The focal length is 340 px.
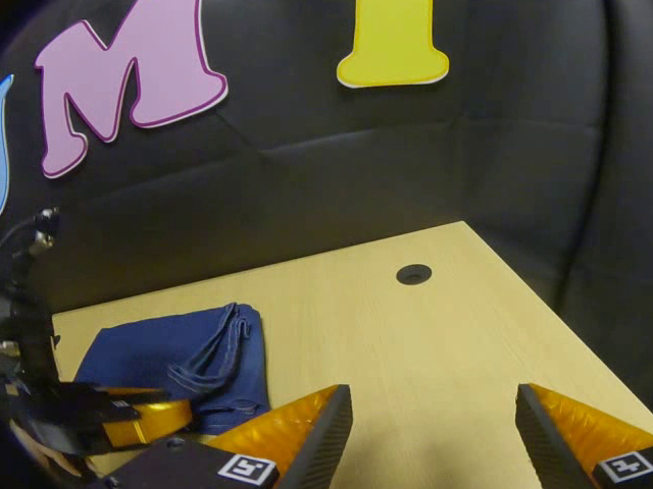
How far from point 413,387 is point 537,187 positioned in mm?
420

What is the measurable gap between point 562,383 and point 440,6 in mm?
557

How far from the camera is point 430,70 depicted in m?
0.389

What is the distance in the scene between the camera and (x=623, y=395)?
0.177 m

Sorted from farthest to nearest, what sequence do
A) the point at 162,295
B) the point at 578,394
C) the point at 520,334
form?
the point at 162,295 > the point at 520,334 > the point at 578,394

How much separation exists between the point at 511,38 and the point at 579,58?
0.117 metres

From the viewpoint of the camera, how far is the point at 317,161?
476 mm

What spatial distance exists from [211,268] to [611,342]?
2.598 feet

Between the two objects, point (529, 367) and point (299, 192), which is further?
point (299, 192)

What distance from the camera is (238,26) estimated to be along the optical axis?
338 millimetres

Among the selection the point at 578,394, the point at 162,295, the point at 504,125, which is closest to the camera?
the point at 578,394

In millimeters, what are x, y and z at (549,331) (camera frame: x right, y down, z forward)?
(241, 114, 290)

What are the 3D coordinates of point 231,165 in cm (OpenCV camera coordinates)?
(-14.9, -13.0, 46.7)

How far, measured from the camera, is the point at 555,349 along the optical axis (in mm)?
264

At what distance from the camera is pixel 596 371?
0.712 ft

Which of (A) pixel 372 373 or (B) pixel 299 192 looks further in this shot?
(B) pixel 299 192

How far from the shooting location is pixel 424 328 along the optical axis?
0.369 metres

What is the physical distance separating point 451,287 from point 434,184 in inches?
8.08

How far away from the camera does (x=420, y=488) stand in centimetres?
19.3

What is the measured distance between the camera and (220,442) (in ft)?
0.313

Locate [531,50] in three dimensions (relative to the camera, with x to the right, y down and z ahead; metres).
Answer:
(0.278, -0.343, 0.338)

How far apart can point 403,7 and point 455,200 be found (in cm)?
37.7
